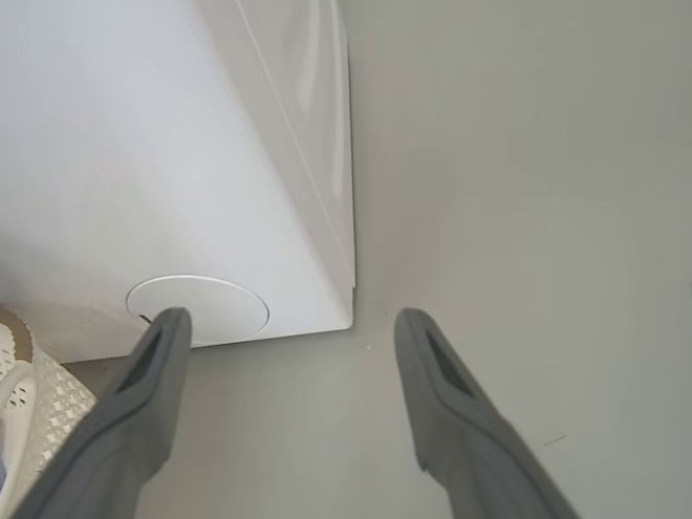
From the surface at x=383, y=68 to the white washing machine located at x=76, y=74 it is 439 mm.
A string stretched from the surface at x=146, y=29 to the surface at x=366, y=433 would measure 306 mm.
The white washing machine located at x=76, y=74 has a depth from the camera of 201 mm.
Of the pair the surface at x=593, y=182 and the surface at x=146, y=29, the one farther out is the surface at x=593, y=182.
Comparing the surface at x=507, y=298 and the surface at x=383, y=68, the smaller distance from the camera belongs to the surface at x=507, y=298.
